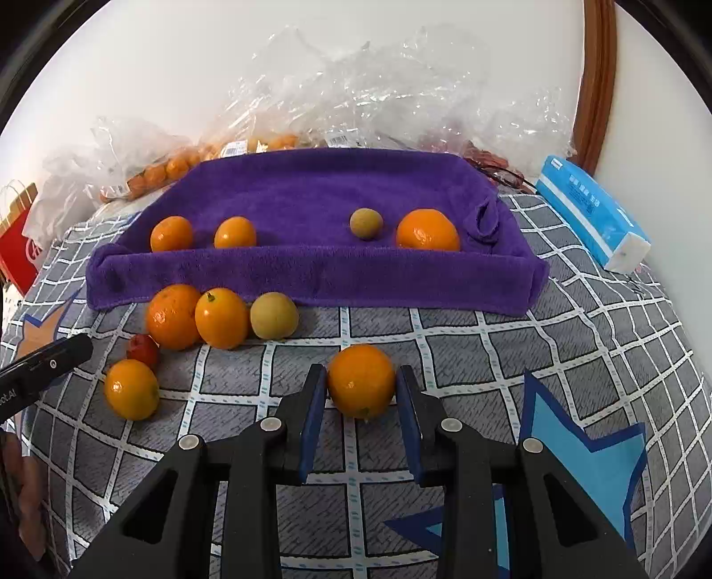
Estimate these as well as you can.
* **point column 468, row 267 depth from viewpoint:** 15.0 cm.
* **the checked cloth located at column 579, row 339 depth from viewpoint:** 14.1 cm.
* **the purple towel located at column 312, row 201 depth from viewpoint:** 25.4 cm.
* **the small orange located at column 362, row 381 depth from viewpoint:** 10.2 cm.
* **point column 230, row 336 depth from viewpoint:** 13.1 cm.
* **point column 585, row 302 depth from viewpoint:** 16.5 cm.
